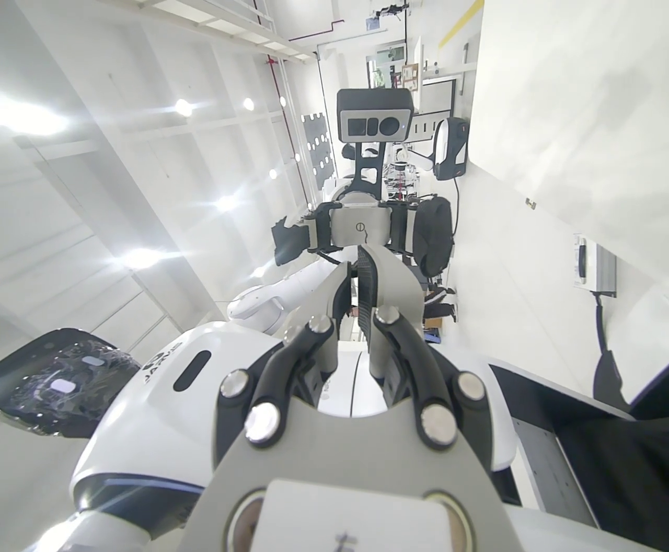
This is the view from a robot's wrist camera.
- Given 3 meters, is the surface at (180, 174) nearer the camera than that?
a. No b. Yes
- a.
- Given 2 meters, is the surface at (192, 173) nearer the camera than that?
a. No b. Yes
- a.
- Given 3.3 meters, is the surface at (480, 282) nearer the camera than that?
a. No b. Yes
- b.
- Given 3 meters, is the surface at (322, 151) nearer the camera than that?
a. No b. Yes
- a.
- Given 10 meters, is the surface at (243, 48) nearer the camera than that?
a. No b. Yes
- b.
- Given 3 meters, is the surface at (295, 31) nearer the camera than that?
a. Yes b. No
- b.
